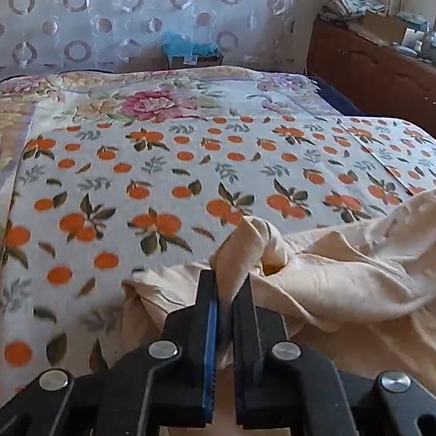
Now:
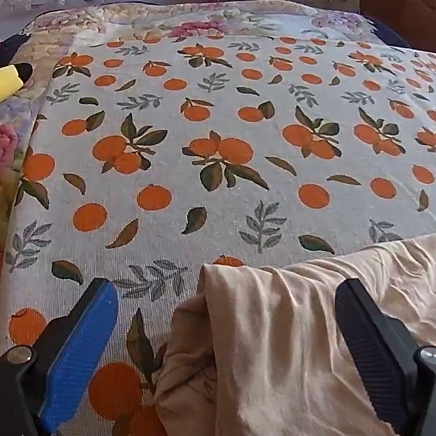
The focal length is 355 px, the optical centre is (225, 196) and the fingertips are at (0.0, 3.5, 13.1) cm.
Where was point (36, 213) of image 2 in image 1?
[19, 272]
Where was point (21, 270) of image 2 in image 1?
[11, 314]
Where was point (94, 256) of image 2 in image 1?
[64, 304]
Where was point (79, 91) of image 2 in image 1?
[46, 172]
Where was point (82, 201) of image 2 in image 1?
[53, 263]
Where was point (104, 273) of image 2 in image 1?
[72, 316]
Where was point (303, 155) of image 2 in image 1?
[221, 224]
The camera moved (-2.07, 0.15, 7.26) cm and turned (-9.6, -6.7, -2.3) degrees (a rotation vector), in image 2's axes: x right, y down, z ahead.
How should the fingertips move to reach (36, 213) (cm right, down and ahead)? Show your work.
Same point in image 1: (19, 272)
Lens distortion: too large to triangulate
Depth by eye ≈ 19.1 cm
Right of the camera ≈ -11.3 cm
Down from the camera ≈ 1.1 cm
From the fingertips = (right, down, depth) − fingertips = (-11.3, 1.1, 19.1) − (0.0, 3.5, 13.1) = (-11.3, -2.4, 6.0) cm
Between the fingers? no
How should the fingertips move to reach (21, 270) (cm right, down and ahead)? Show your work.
Same point in image 1: (11, 314)
Lens distortion: too large to triangulate
Depth by eye ≈ 16.3 cm
Right of the camera ≈ -10.8 cm
Down from the camera ≈ 4.0 cm
From the fingertips = (right, down, depth) − fingertips = (-10.8, 4.0, 16.3) − (0.0, 3.5, 13.1) = (-10.8, 0.5, 3.2) cm
Between the fingers? no
